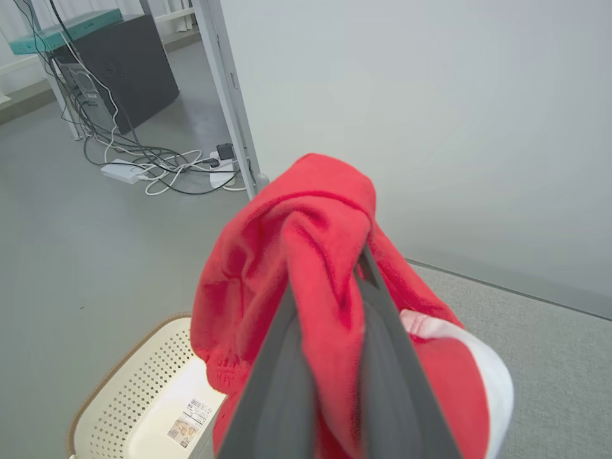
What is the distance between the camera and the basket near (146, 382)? Estimated at 65.3 centimetres.
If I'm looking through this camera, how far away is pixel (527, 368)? Approximately 31.1 centimetres.
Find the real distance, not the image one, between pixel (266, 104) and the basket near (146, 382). That's roughly 62.3 centimetres.
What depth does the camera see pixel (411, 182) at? Its depth is about 63.3 centimetres.
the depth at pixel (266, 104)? That's 69.5 centimetres.
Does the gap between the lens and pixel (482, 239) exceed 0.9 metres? No
